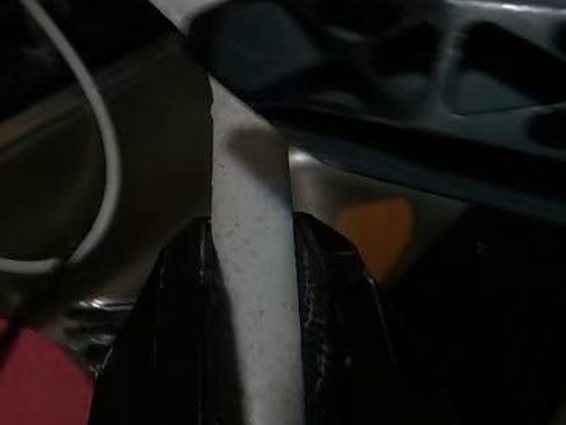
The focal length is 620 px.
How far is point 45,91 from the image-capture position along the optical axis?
0.53m

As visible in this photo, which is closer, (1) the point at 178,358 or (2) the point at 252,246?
(1) the point at 178,358

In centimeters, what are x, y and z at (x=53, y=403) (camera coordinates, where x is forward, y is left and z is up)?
(22.8, 8.6, -7.2)

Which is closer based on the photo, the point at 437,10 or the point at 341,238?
the point at 437,10

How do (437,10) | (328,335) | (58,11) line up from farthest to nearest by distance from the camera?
(58,11) → (328,335) → (437,10)

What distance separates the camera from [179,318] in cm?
7.9

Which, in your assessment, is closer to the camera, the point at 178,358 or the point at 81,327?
the point at 178,358

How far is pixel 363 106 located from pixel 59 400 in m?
0.20

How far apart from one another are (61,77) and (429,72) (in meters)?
0.54

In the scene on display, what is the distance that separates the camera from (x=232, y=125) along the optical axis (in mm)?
109

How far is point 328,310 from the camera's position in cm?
9.1

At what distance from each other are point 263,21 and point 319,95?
1.1 centimetres

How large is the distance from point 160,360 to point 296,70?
0.04 meters

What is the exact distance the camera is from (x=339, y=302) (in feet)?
0.28

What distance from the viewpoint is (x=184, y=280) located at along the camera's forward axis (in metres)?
0.09

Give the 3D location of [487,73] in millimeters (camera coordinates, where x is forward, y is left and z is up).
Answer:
(63, -20, 14)

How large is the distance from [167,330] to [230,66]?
3.4 centimetres

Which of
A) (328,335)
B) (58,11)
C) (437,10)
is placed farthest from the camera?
(58,11)

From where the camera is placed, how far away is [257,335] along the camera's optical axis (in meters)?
0.09

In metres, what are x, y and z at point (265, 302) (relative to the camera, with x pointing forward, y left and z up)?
(0.093, 0.003, -0.013)

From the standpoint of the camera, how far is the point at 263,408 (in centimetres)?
8.5

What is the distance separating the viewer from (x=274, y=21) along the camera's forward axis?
0.07 meters

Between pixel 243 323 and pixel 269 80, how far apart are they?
37 mm
